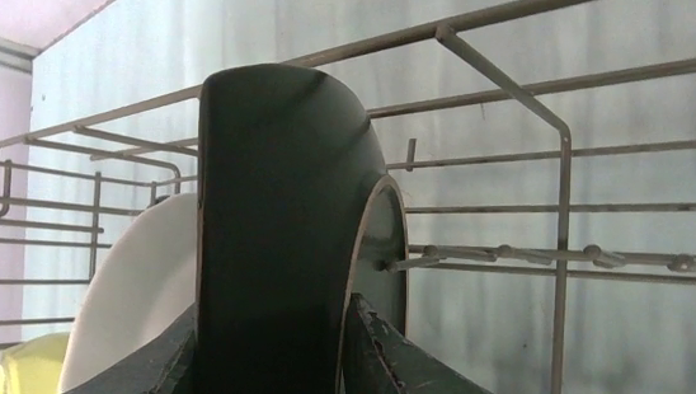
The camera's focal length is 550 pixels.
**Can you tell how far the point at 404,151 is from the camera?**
35.6 cm.

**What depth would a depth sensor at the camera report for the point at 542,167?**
30.7 cm.

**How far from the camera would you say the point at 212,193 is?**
10.0 cm.

